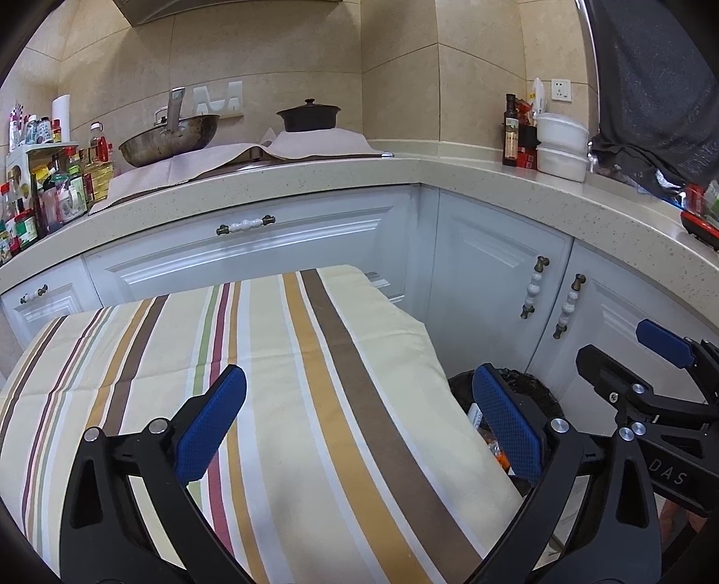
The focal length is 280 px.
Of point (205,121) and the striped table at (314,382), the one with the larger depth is point (205,121).
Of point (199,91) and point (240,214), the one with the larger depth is point (199,91).
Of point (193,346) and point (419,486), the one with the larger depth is point (193,346).
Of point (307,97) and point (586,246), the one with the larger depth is point (307,97).
